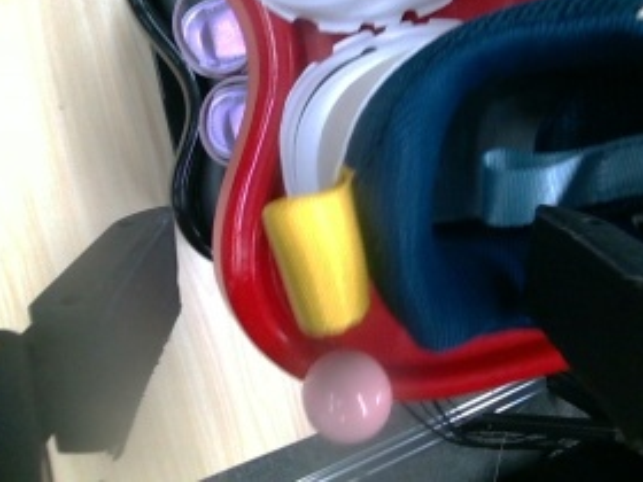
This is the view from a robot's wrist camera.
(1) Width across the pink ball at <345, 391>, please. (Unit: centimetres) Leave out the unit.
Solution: 2.9
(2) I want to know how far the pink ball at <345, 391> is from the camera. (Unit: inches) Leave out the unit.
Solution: 6.5
